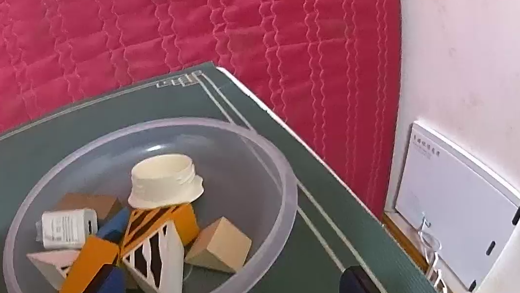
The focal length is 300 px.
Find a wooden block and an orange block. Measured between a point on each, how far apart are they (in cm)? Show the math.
Wooden block: at (220, 247), depth ≈ 18.3 cm
Orange block: at (144, 223), depth ≈ 18.4 cm
Offset in the image plane ≈ 5.0 cm
Depth offset = 18.4 - 18.3 = 0.1 cm
Straight-line distance = √(offset in the image plane² + depth offset²) = √(5.0² + 0.1²) = 5.0 cm
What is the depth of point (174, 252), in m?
0.179
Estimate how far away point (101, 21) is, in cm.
44.8
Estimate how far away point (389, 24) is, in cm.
58.4
